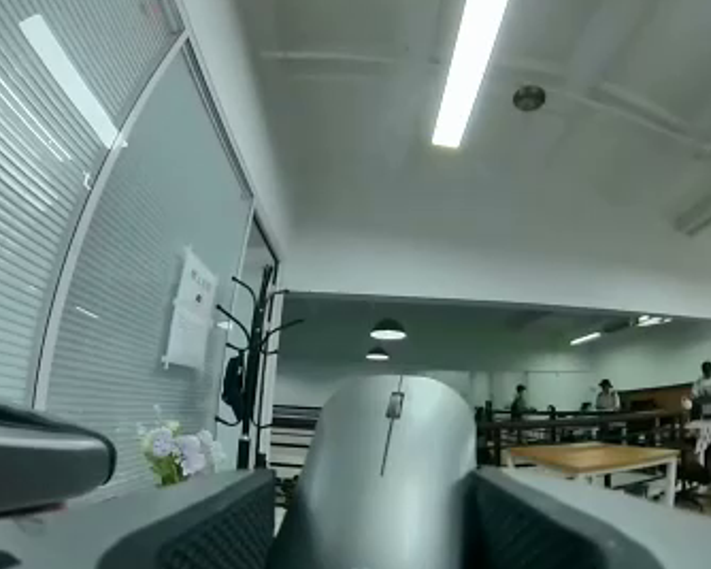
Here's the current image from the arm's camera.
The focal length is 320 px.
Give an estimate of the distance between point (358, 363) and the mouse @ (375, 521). 5.63 m
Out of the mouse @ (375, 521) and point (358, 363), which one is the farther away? Point (358, 363)
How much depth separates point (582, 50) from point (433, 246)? 1.22 m
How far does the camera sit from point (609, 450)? 1.87 m
